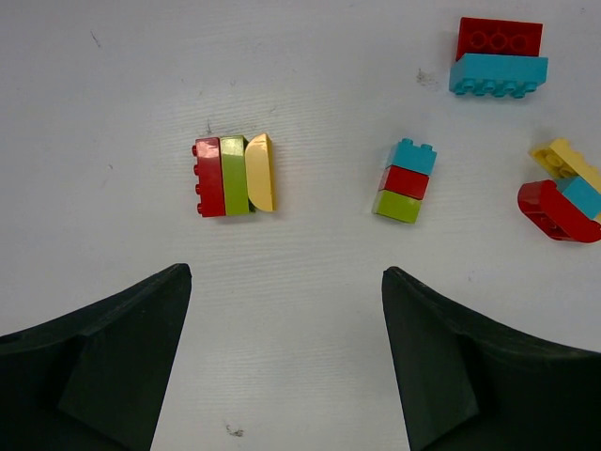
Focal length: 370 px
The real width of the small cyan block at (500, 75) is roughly 33 mm.
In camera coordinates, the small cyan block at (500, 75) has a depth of 280 mm.
